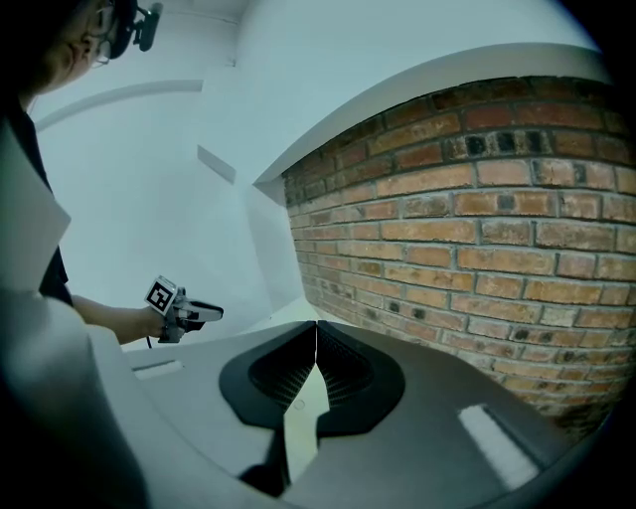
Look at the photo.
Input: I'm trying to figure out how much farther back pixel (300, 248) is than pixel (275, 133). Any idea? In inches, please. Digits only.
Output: 13.4
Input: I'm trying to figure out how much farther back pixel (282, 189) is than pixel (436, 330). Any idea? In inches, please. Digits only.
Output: 15.2
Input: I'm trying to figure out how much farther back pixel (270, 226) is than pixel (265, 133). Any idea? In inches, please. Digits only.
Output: 10.8
